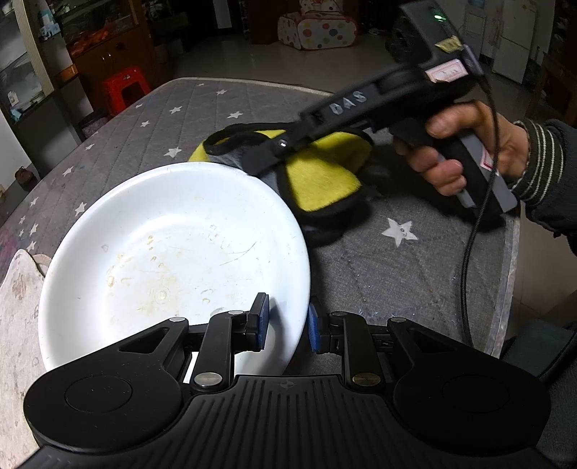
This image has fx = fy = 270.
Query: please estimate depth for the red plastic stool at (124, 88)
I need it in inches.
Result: Roughly 53.3 inches
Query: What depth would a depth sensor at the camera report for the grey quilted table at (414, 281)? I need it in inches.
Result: Roughly 7.0 inches
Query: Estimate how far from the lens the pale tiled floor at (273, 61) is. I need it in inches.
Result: Roughly 85.6 inches
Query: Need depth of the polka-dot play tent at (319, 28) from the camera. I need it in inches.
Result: Roughly 83.3 inches
